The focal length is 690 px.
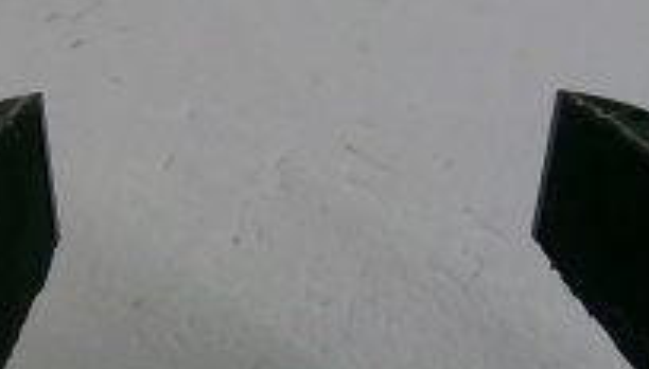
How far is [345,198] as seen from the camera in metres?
0.175

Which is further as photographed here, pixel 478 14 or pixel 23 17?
pixel 478 14

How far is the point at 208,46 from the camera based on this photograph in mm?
202

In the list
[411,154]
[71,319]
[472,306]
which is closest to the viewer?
[71,319]

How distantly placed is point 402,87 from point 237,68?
48 mm

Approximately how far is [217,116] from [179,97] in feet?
0.041

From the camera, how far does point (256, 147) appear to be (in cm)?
18.0

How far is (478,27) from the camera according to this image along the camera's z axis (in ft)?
0.756

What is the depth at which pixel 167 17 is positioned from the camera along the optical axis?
208 mm

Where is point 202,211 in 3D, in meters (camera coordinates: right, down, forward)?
(-0.030, 0.006, 0.165)

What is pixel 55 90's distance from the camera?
0.181m

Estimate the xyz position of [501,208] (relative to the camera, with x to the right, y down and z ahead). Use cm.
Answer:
(4.4, 0.6, 18.2)

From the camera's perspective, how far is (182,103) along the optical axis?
18.6 cm

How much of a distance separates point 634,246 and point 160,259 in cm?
9.7

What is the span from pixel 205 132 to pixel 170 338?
0.198 ft

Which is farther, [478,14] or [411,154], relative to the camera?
[478,14]

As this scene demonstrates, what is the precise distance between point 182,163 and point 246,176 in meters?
0.016

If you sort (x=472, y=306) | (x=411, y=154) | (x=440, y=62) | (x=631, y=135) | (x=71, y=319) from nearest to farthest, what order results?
1. (x=631, y=135)
2. (x=71, y=319)
3. (x=472, y=306)
4. (x=411, y=154)
5. (x=440, y=62)

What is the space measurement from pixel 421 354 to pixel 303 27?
4.33 inches

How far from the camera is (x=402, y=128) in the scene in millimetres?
195

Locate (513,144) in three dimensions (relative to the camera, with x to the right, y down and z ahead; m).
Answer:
(0.051, -0.011, 0.199)

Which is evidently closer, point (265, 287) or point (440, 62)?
point (265, 287)

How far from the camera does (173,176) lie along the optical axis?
169 millimetres
